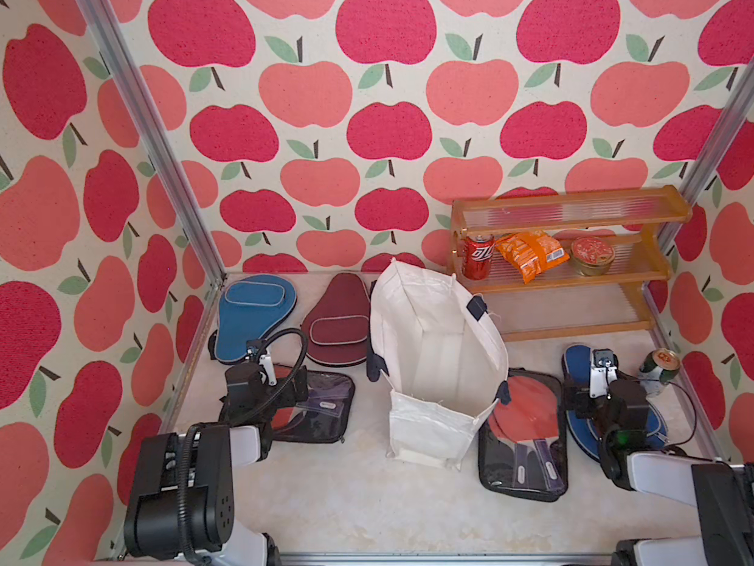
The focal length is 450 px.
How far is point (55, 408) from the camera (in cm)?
69.7
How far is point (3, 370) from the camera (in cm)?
60.6
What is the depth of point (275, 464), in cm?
89.9
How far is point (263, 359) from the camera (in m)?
0.86
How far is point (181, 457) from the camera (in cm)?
51.9
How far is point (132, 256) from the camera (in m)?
0.89
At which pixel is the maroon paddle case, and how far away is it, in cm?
(337, 322), 106.7 cm
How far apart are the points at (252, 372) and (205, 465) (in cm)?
28.5
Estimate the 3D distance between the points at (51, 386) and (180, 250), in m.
0.50
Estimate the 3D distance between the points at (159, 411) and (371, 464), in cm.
50.1
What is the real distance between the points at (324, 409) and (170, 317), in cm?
44.0
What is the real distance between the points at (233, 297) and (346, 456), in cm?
50.5
